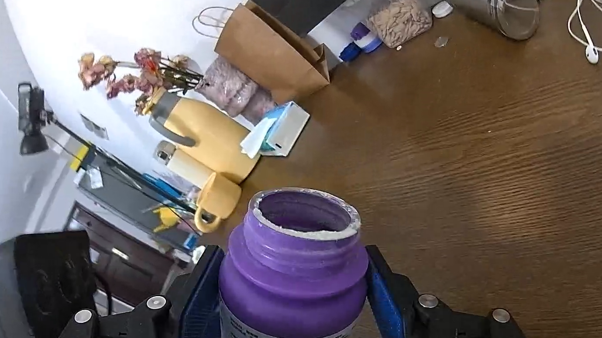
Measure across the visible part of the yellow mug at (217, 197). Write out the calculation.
True span ≈ 13.8 cm
Edge pixels: (198, 229), (229, 180)
Span in pixels = √((229 − 198)² + (229 − 180)²) = 58 px
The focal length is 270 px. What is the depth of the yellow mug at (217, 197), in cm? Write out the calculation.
Depth = focal length × true span / span in pixels = 270 × 13.8 / 58 = 64.2 cm
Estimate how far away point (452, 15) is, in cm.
29.7
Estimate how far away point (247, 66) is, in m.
0.64
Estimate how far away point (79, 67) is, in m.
0.43
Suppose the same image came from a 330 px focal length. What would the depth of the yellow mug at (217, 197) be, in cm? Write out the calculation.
Depth = focal length × true span / span in pixels = 330 × 13.8 / 58 = 78.5 cm
